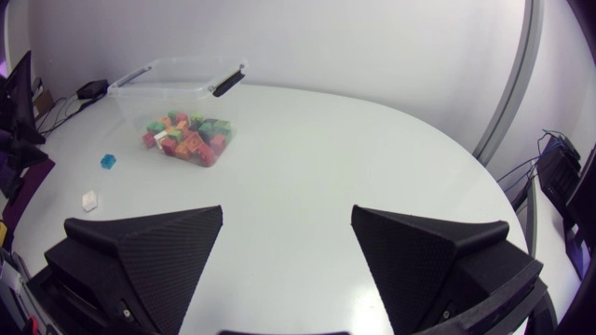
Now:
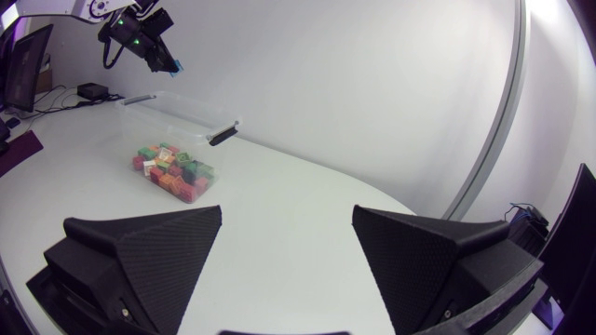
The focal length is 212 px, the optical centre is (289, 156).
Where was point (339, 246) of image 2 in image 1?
[379, 184]
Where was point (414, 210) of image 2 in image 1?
[450, 134]
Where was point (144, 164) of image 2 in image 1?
[156, 138]
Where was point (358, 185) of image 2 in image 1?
[390, 115]
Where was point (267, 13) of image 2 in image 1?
out of view
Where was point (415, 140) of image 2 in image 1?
[440, 63]
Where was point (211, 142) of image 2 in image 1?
[216, 93]
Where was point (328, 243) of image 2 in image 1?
[366, 183]
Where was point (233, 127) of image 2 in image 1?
[238, 72]
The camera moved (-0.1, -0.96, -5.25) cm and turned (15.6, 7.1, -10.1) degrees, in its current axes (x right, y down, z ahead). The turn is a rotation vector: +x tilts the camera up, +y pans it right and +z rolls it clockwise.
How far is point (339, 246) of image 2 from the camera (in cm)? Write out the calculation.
Same point in image 1: (379, 184)
Lens distortion: too large to triangulate
Depth by eye ≈ 44.0 cm
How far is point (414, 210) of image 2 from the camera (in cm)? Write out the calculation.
Same point in image 1: (450, 134)
Lens distortion: too large to triangulate
Depth by eye ≈ 83.2 cm
